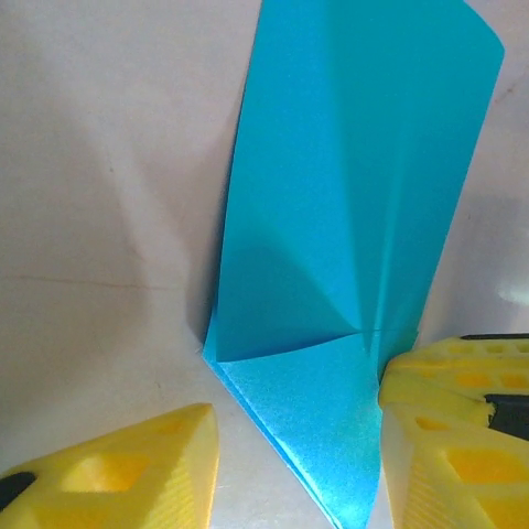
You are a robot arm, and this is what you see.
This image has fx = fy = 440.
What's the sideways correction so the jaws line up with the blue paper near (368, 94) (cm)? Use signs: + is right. 1.8
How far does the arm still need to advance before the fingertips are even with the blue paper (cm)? 4.8
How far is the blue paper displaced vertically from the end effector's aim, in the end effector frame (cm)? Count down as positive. -6.3
